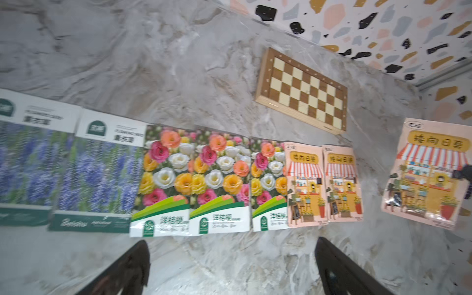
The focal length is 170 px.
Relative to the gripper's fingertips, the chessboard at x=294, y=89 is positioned 0.140 m right, 0.039 m up and 0.339 m forward.
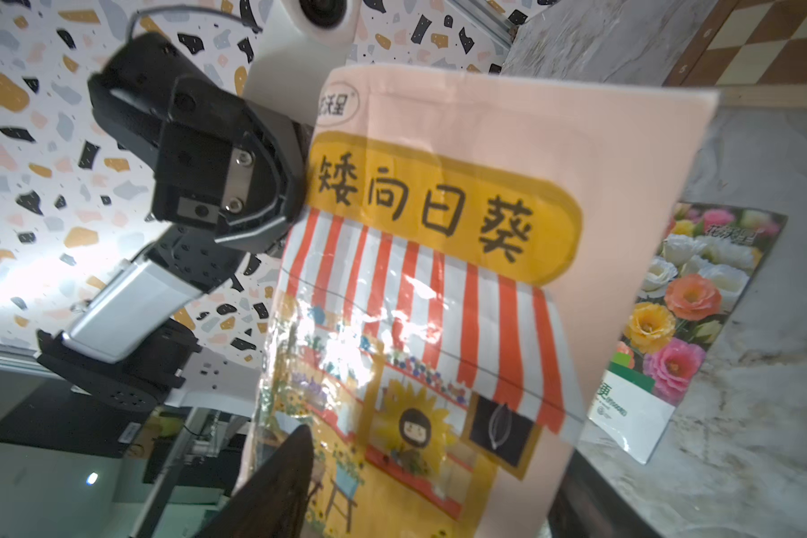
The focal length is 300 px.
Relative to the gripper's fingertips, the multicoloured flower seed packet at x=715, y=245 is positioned 0.200 m right, 0.007 m up and 0.132 m forward.
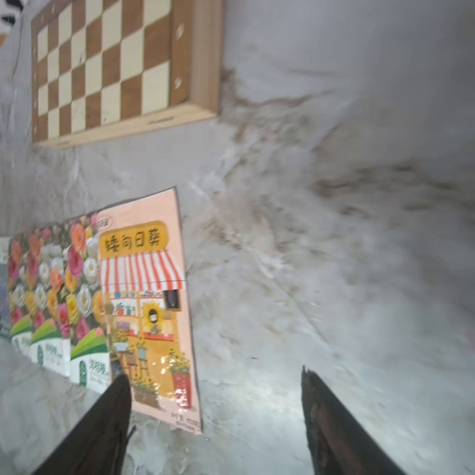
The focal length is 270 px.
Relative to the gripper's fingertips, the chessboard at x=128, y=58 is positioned 0.062 m left, 0.108 m up and 0.151 m forward.
